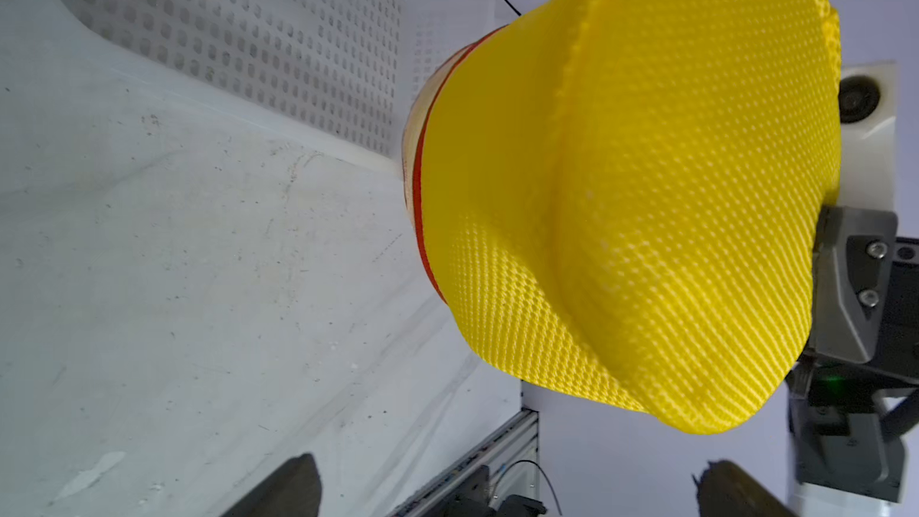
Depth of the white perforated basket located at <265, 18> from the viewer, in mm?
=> 338 millimetres.
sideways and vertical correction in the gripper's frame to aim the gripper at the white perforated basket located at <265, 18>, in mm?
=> 212 millimetres to the left, then 104 millimetres up.
